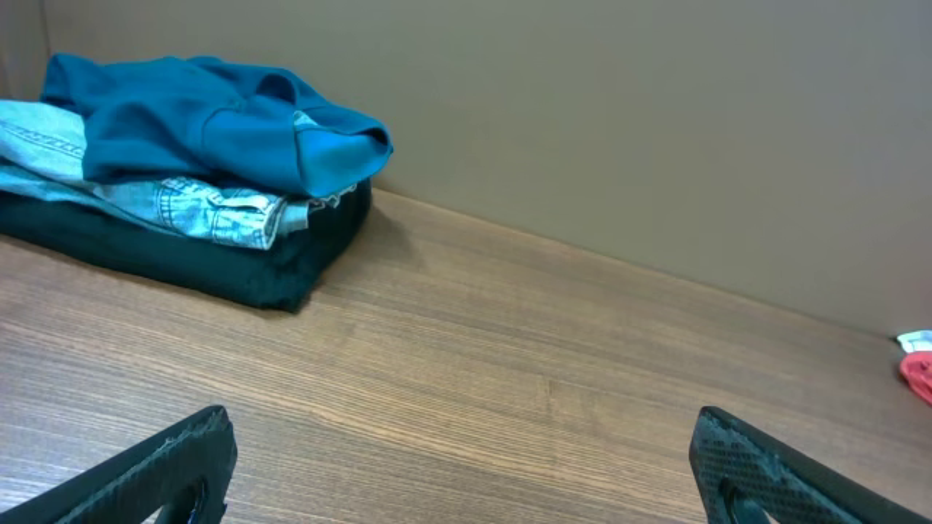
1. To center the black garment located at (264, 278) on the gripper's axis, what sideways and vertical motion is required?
left: 0.155 m and down: 0.098 m
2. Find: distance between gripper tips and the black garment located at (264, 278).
0.308 m
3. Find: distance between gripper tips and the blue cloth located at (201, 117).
0.383 m
